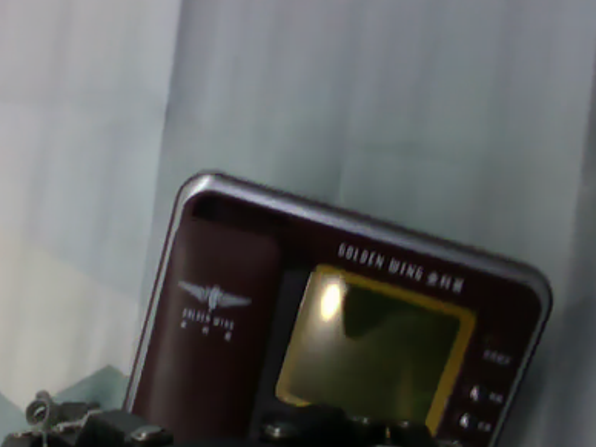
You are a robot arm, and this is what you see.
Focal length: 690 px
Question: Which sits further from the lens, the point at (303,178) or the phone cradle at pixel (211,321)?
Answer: The point at (303,178).

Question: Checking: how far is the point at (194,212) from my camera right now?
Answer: 0.314 m.

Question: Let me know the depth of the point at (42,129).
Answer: 0.378 m.

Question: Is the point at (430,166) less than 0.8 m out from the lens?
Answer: Yes.

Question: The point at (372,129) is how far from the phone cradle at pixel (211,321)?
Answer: 0.139 m.

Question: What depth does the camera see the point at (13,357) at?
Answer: 0.377 m.

